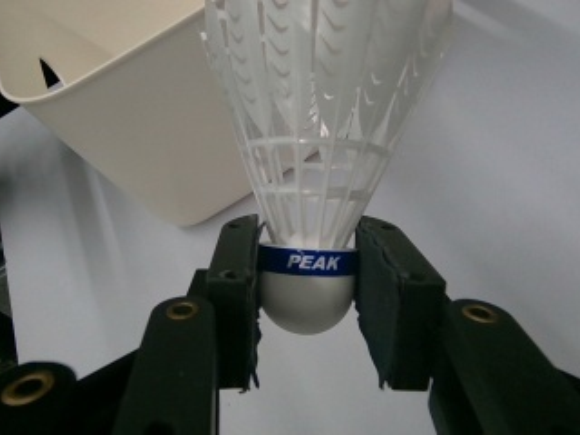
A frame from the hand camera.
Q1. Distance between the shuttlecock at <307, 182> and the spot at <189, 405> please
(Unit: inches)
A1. 1.7

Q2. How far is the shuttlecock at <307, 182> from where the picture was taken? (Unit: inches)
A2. 2.9

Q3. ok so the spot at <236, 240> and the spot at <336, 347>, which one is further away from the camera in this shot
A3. spot at <336, 347>

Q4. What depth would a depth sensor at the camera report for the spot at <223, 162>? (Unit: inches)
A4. 9.7

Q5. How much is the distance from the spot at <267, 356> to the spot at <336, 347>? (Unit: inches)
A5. 1.6

